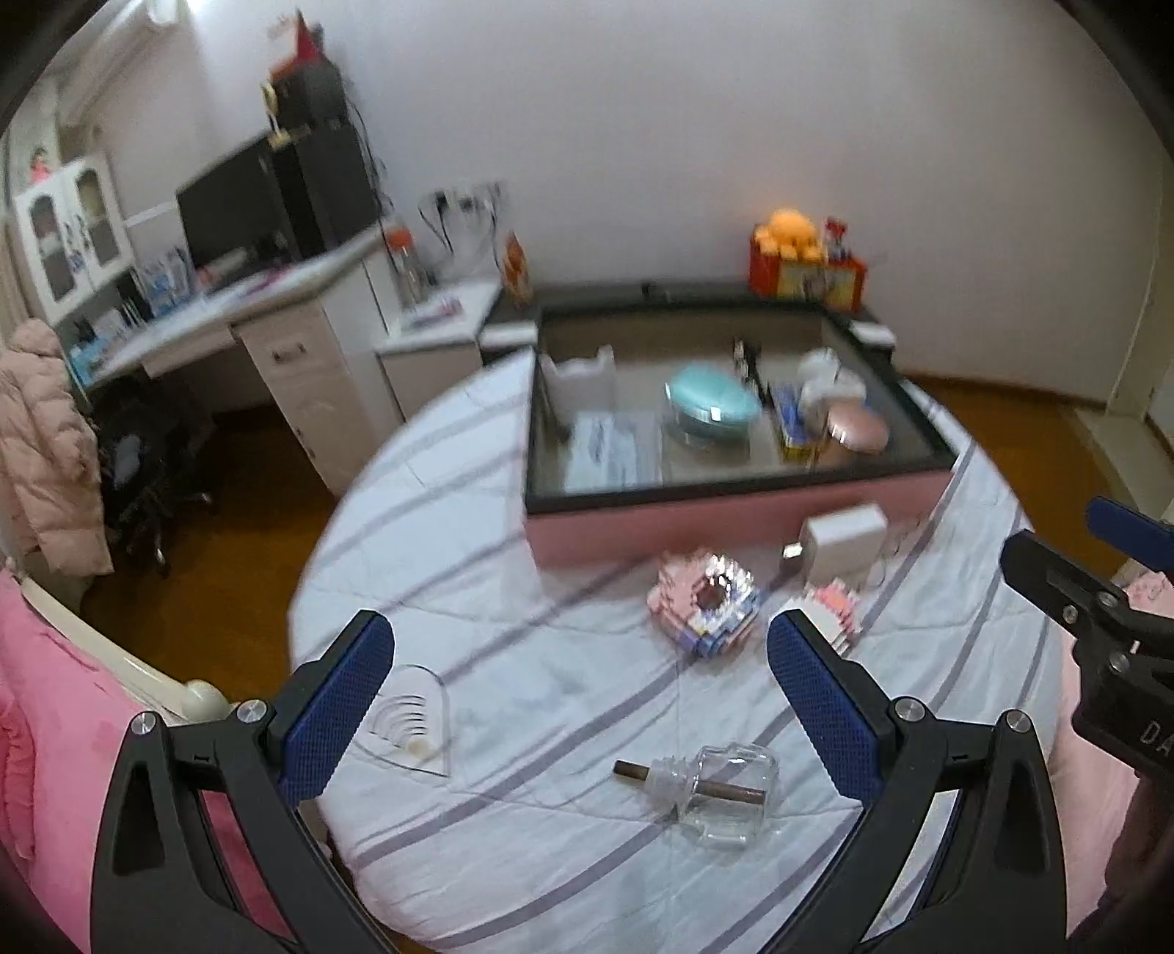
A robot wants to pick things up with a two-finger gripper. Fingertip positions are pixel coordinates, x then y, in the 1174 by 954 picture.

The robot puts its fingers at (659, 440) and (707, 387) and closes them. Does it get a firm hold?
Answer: Yes

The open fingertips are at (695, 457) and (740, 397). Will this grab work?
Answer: Yes

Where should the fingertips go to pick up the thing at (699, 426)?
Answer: [[653, 429], [765, 421]]

